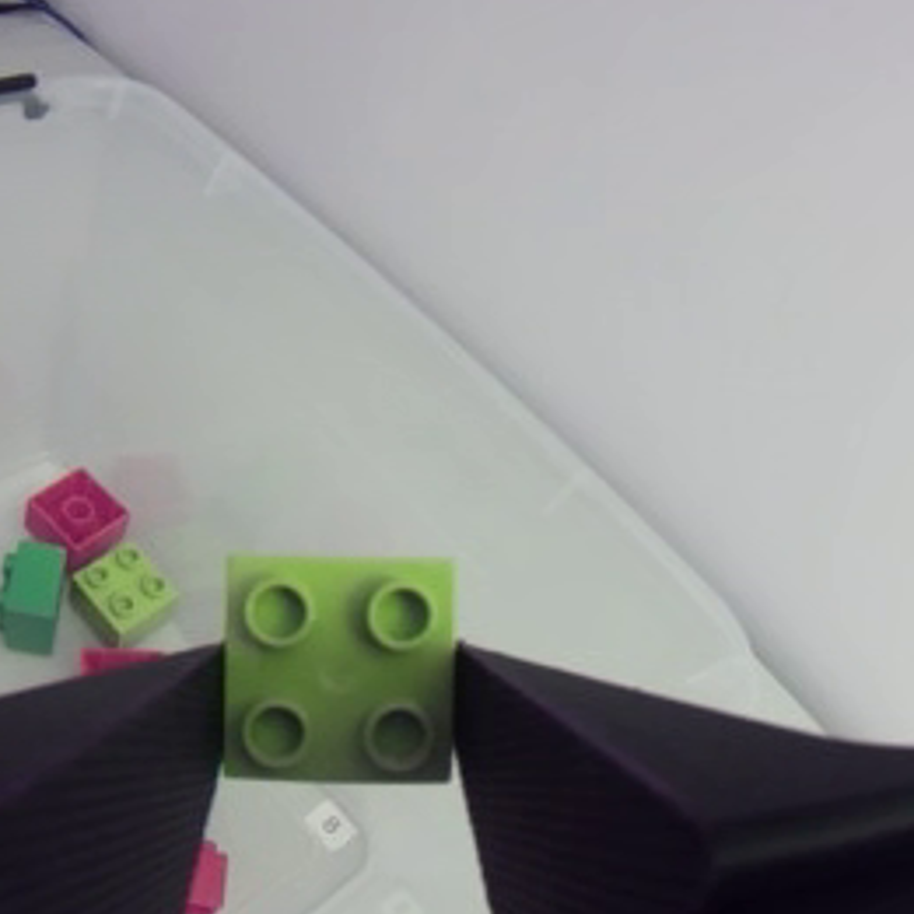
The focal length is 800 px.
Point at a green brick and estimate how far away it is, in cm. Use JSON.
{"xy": [337, 667], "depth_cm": 9.9}
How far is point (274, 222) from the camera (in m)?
0.23
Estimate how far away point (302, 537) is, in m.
0.26
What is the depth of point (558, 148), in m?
0.42
